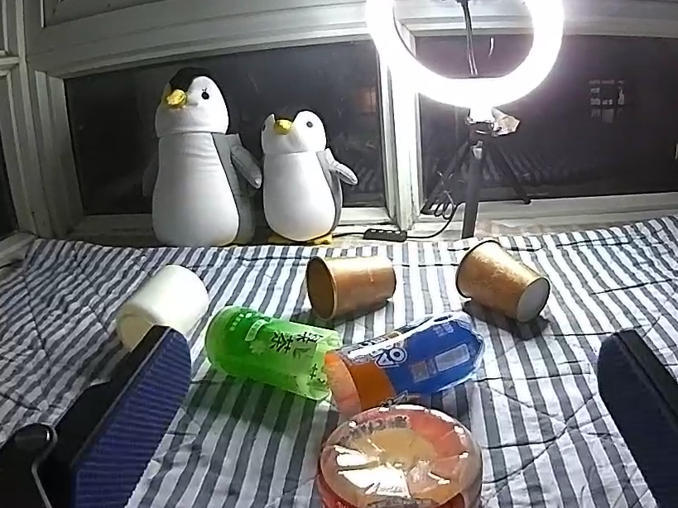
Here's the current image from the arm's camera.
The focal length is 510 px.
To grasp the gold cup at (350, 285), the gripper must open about seven centimetres.
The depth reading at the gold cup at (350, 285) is fifty-four centimetres.
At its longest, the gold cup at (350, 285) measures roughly eleven centimetres.
